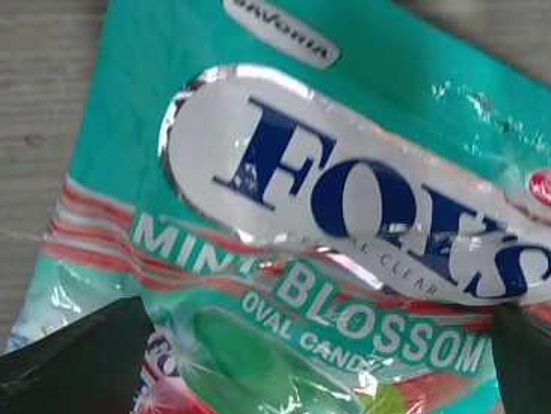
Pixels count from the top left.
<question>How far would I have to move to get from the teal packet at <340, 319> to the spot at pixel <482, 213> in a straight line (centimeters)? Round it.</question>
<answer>4 centimeters</answer>
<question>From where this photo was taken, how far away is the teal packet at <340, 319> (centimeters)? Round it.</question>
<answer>13 centimeters</answer>
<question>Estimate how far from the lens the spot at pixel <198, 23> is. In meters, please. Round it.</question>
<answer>0.11 meters</answer>
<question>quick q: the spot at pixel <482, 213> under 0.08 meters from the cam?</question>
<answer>Nope</answer>
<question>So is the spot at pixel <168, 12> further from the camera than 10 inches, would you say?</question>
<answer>Nope</answer>
